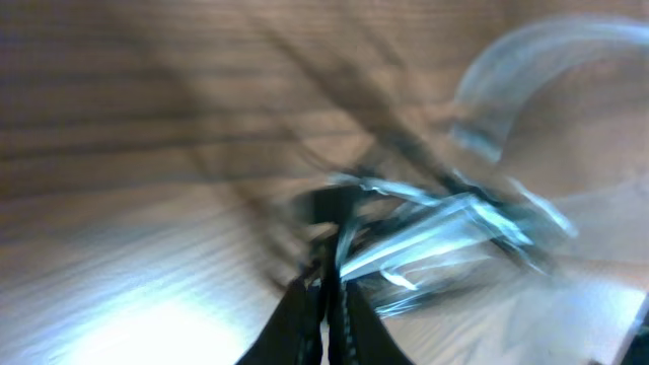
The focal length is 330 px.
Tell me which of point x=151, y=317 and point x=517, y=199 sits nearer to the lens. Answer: point x=151, y=317
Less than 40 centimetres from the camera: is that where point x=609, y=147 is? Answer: nope
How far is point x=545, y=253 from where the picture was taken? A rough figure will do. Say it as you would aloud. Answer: thirty-six centimetres
